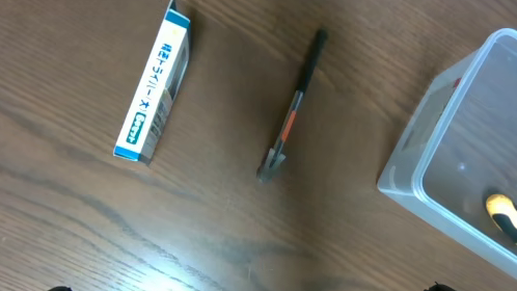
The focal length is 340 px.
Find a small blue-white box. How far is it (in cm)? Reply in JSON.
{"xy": [154, 83], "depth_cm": 28.8}
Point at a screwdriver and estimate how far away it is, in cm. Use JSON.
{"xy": [515, 223], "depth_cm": 38.7}
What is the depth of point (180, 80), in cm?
35.5
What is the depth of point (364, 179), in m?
0.389
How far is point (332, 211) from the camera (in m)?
0.383
